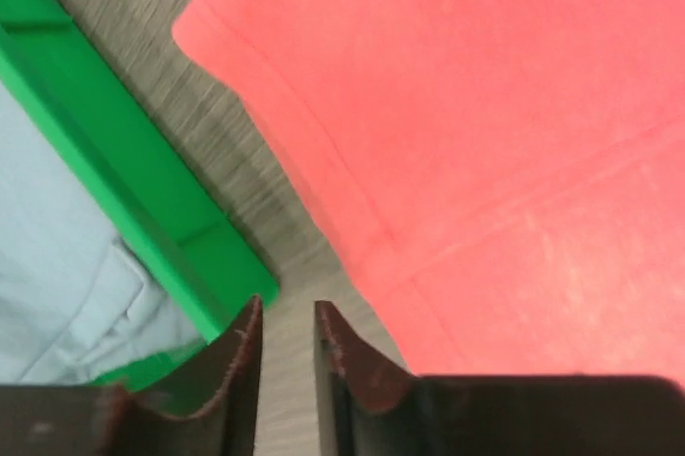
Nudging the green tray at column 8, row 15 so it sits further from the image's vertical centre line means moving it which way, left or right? left
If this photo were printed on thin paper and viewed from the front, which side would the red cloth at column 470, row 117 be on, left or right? right
